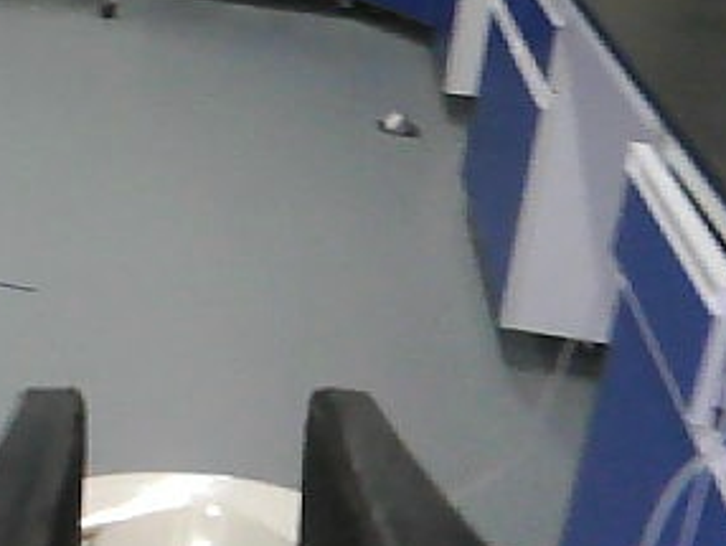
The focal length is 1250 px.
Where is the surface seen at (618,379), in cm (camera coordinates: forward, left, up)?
(161.3, -30.8, -12.9)

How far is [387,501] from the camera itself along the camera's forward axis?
0.098 meters

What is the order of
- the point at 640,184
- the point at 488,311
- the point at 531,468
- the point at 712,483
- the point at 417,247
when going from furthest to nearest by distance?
the point at 417,247 > the point at 488,311 > the point at 531,468 > the point at 640,184 > the point at 712,483

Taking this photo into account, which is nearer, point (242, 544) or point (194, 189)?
point (242, 544)

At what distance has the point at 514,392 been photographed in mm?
2353

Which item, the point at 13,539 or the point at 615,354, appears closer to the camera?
the point at 13,539

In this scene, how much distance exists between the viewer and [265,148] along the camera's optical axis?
3272 mm

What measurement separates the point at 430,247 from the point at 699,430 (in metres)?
1.606

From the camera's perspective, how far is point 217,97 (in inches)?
140.56

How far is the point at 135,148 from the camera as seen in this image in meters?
3.124

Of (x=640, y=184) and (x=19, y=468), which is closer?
(x=19, y=468)

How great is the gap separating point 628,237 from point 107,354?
101.8 centimetres

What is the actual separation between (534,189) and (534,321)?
0.268m

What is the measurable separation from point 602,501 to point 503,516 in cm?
40.2

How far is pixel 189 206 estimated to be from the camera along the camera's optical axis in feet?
9.321

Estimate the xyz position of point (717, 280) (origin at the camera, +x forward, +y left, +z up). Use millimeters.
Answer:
(1243, -328, -5)

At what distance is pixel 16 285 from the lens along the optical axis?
237.2 centimetres

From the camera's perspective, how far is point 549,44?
2236 millimetres

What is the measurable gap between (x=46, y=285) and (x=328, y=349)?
560mm

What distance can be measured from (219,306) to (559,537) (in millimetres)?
804

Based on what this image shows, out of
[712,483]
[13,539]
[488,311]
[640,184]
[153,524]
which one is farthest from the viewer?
[488,311]

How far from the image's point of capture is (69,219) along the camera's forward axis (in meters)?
2.678

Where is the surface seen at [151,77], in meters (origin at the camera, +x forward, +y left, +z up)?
(3.644, 0.623, 0.578)
